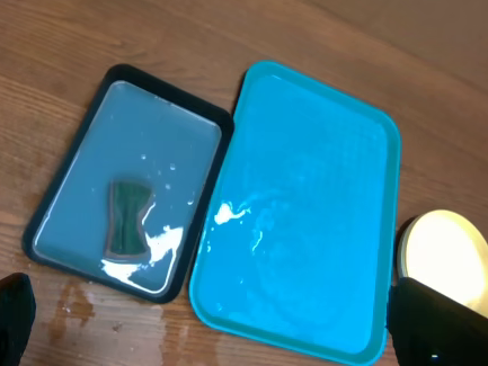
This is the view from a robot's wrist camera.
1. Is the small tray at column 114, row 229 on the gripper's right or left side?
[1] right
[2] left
2
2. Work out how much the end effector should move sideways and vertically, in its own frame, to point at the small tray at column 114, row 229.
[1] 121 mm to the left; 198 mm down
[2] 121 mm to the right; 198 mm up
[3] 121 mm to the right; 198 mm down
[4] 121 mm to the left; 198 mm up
1
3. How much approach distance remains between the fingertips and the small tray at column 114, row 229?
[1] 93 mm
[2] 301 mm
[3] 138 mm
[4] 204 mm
2
